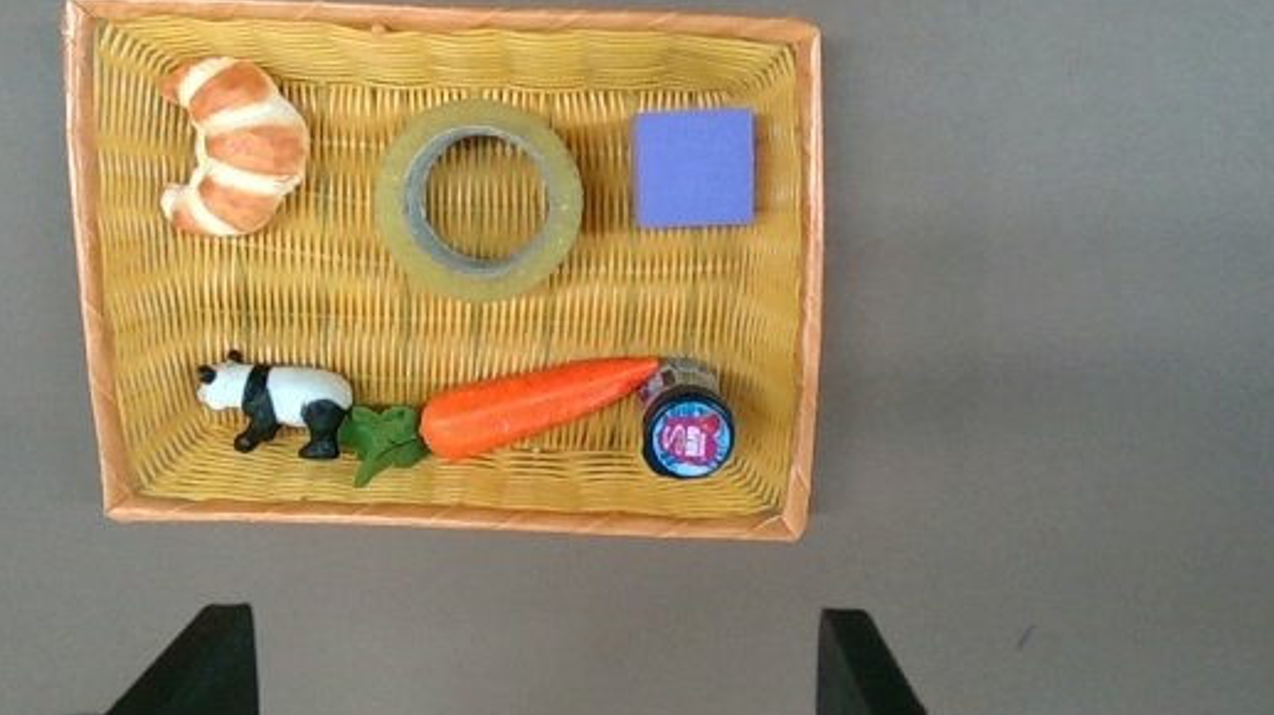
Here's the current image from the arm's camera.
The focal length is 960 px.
Determine the physical width of the tape at (471, 279). -> About 110 millimeters
Measure the width of the basket at (306, 292) from the image. -> About 277 millimeters
Tell me the distance from the viewpoint to the orange-and-white striped croissant-shaped toy at (252, 139). -> About 510 millimeters
The basket at (306, 292), length end to end? -> About 396 millimeters
distance from the basket at (306, 292) to the orange-and-white striped croissant-shaped toy at (252, 139)? -> About 102 millimeters
